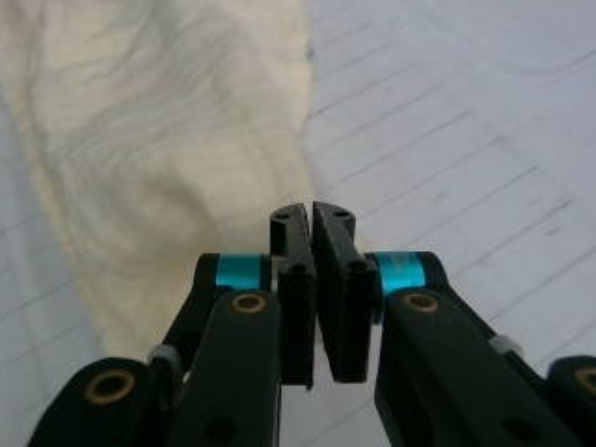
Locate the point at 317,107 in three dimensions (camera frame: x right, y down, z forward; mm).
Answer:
(9, -57, 200)

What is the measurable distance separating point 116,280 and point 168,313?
0.094 ft

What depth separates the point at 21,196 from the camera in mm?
178

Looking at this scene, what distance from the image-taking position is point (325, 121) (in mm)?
196

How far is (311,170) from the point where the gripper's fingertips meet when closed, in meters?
0.076

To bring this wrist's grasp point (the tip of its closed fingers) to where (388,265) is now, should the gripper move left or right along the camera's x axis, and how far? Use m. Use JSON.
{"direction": "right", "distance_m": 0.019}

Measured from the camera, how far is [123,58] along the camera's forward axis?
215mm

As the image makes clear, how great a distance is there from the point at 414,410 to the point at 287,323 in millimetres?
27

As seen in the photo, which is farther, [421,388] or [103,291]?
[103,291]

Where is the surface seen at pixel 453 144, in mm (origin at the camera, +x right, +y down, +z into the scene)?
(70, -36, 189)

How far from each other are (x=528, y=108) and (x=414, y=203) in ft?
0.259

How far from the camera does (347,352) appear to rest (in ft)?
0.269

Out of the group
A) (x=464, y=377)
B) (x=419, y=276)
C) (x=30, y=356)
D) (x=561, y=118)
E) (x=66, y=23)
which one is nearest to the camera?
(x=464, y=377)

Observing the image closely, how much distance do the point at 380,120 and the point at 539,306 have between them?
102 mm

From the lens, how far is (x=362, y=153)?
0.187 metres

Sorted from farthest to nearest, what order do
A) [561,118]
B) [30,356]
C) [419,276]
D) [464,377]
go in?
[561,118] → [30,356] → [419,276] → [464,377]

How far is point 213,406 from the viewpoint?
48 millimetres

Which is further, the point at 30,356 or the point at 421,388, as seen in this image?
the point at 30,356

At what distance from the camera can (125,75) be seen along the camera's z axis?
21.0cm

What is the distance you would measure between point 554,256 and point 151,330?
155 millimetres

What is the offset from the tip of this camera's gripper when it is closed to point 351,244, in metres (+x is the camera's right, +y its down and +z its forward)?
(0.012, -0.002, -0.024)

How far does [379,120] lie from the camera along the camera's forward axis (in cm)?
19.6

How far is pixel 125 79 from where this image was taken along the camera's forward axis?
0.208m

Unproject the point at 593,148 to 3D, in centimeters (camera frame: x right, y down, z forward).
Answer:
(12.9, -3.3, 18.8)

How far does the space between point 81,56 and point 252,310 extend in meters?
0.214

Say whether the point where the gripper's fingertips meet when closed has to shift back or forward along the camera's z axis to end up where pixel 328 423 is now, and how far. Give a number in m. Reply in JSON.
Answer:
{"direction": "forward", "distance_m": 0.022}

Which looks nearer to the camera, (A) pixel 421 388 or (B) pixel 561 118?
(A) pixel 421 388
